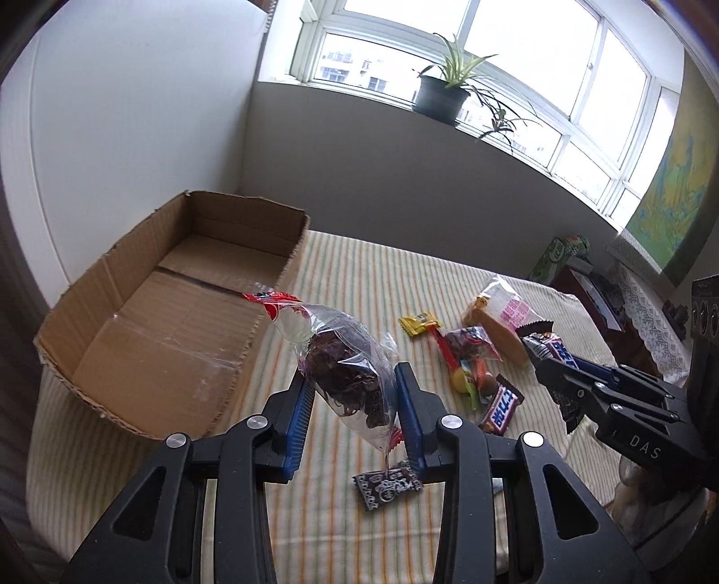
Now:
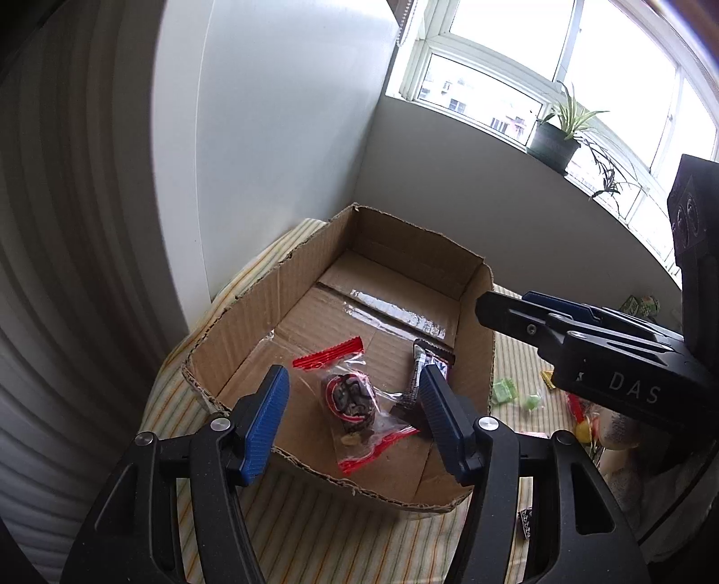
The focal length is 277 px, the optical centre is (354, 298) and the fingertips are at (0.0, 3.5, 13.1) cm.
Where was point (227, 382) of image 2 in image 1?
[81, 359]
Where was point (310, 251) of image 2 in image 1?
[137, 240]
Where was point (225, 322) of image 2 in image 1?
[63, 307]
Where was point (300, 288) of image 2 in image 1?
[138, 273]
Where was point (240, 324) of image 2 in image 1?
[79, 308]
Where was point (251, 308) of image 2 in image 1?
[86, 294]
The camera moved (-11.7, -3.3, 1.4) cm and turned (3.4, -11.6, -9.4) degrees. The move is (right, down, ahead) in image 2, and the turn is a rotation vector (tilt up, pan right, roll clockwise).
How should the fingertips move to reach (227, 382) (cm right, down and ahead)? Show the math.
In image 1: (81, 359)
Lens distortion: too large to triangulate
Depth ≈ 17.4 cm
Right of the camera ≈ -8.9 cm
Down from the camera ≈ 6.0 cm
From the fingertips = (right, down, depth) − fingertips = (-8.9, 6.0, 17.4) − (0.0, 3.5, 13.1) = (-8.9, 2.5, 4.3) cm
Between the fingers? no
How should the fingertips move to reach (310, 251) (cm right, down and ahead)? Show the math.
In image 1: (137, 240)
Lens distortion: too large to triangulate
Depth ≈ 23.2 cm
Right of the camera = (x − centre x) × depth ÷ focal length = (310 − 354) × 23.2 ÷ 277 = -3.7 cm
Down from the camera = (y − centre y) × depth ÷ focal length = (251 − 298) × 23.2 ÷ 277 = -3.9 cm
From the fingertips = (right, down, depth) − fingertips = (-3.7, -3.9, 23.2) − (0.0, 3.5, 13.1) = (-3.7, -7.4, 10.1) cm
Between the fingers? no
